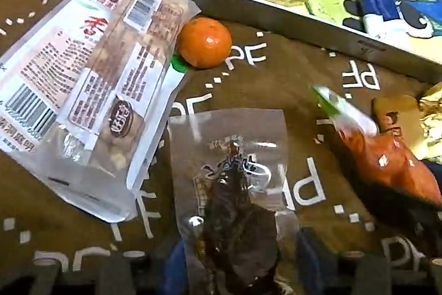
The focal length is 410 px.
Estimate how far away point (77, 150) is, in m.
0.159
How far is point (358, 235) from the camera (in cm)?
19.2
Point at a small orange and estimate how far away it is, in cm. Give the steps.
Pixel: (205, 43)
Endpoints: (200, 69), (208, 18)
Apparent size = √((208 - 200)² + (69 - 18)²) = 52 px
Actual size ≈ 3.3 cm
Distance from the camera = focal length · actual size / apparent size = 410 · 3.3 / 52 = 26.0 cm
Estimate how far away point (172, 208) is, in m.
0.194
